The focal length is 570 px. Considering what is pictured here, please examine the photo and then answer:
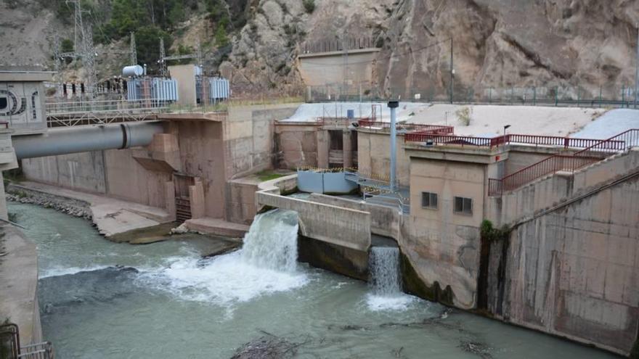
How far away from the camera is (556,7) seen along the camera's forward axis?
34125 millimetres

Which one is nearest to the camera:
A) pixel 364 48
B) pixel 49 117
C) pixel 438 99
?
pixel 49 117

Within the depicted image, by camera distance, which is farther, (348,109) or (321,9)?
(321,9)

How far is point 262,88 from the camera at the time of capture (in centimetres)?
5819

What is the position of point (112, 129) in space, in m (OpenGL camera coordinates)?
(-12.23, 2.96, -33.69)

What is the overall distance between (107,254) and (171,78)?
575 inches

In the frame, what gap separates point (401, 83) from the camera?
44438mm

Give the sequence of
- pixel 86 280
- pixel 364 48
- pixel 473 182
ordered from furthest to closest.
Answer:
pixel 364 48 → pixel 86 280 → pixel 473 182

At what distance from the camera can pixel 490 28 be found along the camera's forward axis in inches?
1489

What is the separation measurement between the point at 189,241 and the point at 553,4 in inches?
1014

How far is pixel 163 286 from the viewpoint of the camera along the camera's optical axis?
25.6 meters

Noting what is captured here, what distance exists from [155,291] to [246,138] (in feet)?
45.4

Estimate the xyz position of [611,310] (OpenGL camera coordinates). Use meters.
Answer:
(9.37, -4.22, -18.31)

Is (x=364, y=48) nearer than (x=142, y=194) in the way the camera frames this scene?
No

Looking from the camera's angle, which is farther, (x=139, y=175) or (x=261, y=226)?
(x=139, y=175)

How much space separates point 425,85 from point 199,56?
1962 cm

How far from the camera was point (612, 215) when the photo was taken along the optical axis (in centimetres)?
1819

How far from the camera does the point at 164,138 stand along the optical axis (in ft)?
119

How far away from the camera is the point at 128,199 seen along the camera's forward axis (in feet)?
135

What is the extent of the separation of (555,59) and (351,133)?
12.9 metres

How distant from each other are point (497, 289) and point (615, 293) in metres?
4.08

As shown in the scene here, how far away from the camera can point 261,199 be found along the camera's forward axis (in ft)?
99.3

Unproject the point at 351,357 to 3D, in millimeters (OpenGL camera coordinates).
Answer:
(1047, -5920, -18922)
